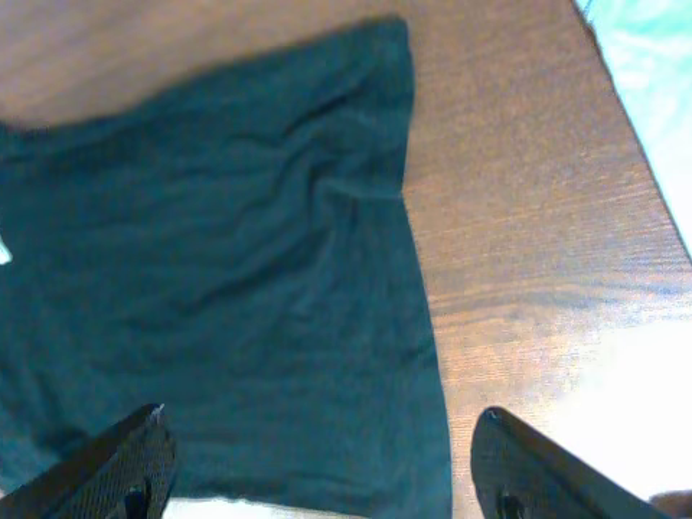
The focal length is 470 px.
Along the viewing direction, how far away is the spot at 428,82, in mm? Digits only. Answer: 325
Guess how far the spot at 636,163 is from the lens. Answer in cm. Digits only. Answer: 29.8
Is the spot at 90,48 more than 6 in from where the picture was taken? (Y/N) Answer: Y
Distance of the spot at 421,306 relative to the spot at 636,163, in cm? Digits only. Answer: 16.3
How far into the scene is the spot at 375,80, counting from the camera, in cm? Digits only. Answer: 33.4
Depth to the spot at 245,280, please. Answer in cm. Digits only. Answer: 37.9
